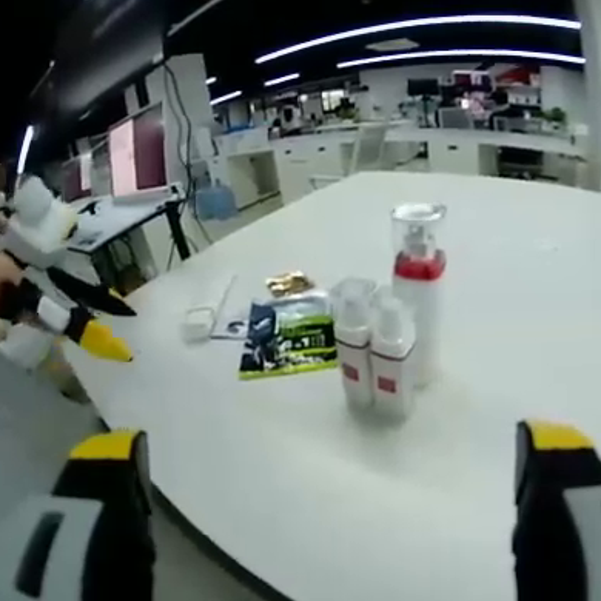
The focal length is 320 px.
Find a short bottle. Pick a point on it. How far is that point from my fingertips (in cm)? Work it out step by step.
Where the fingertips would meet: at (358, 418), depth: about 12.8 cm
Short bottle: at (393, 333), depth: about 21.7 cm
Forward = object depth - fingertip depth = 21.7 - 12.8 = 8.9 cm
Right of the fingertips: about 3.1 cm
Down from the fingertips: about -2.3 cm
Distance = sqrt(forward^2 + right^2 + down^2) = sqrt(8.9^2 + 3.1^2 + (-2.3)^2) = 9.7 cm
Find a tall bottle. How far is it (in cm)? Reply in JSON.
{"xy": [421, 261], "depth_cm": 23.3}
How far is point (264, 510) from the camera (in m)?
0.199
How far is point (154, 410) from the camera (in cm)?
29.9
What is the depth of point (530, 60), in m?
4.037
